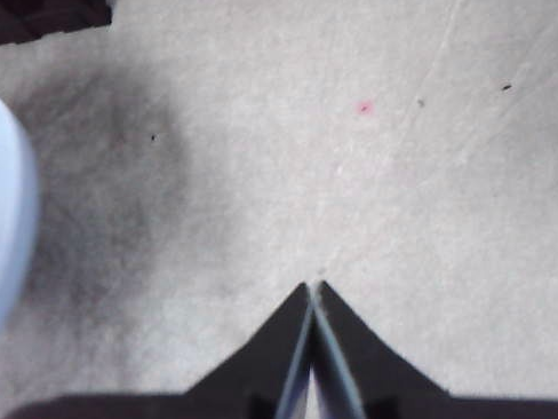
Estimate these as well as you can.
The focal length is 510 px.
[request] how far between the spot at (48, 281) and the spot at (268, 255)
[1] 0.18 m [2] 0.38 m
[reply] [1]
[request] Measure how far the spot at (74, 231) and the spot at (382, 262) are from each other.
[1] 0.17 m [2] 0.12 m [3] 0.23 m [4] 0.08 m
[reply] [3]
[request] Pick the nearer of the spot at (239, 255) and the spot at (17, 237).
[1] the spot at (239, 255) [2] the spot at (17, 237)
[reply] [2]
